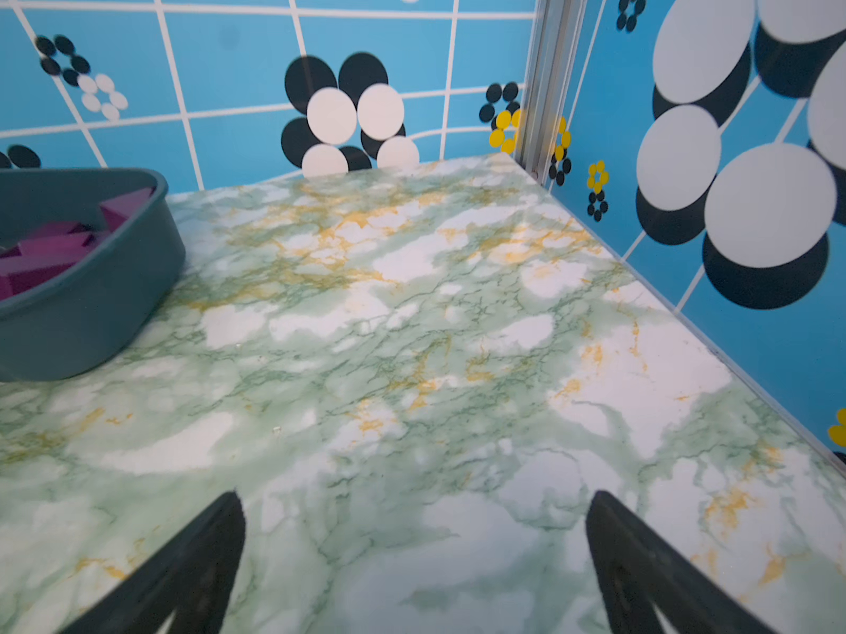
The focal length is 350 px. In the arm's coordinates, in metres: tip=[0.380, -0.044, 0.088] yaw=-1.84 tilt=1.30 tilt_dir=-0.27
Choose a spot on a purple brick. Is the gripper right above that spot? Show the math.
Purple brick: pixel (126, 205)
Spot straight below the gripper: (408, 589)
Error right in the image: about -0.201 m
Error up in the image: about 0.196 m
Image right, in the arm's axes = (cos(yaw), sin(yaw)) = (cos(-1.84), sin(-1.84)) = (-0.266, -0.964)
Image up, in the arm's axes = (-sin(yaw), cos(yaw)) = (0.964, -0.266)
Move = error right * image right + error up * image up = -0.201 * (-0.266, -0.964) + 0.196 * (0.964, -0.266) = (0.242, 0.142) m
Target = tip + move = (0.380, -0.044) + (0.242, 0.142) = (0.622, 0.098) m
Length of the move = sqrt(0.242^2 + 0.142^2) = 0.281 m
Lined up (within 0.02 m)? 0.281 >= 0.02, so no
